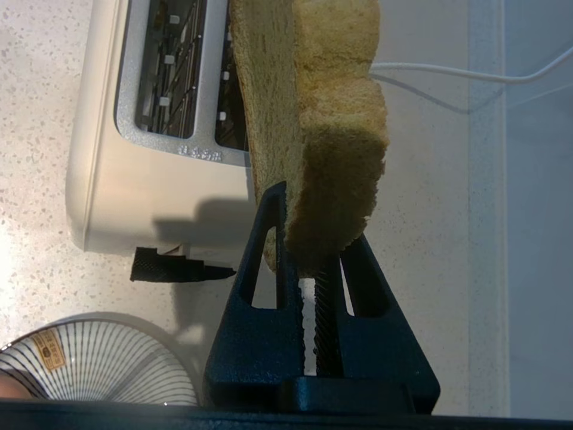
range delta the surface at <15, 162> minus the surface at <202, 106> = 94 mm
measured distance the surface at <202, 106> to the surface at <193, 248> = 69 mm
depth reading for the surface at <222, 236> = 185 mm
depth reading for the surface at <404, 254> = 471 mm
the surface at <203, 353> distance to camera = 320 mm
the surface at <76, 261> depth (from camera) = 288 mm
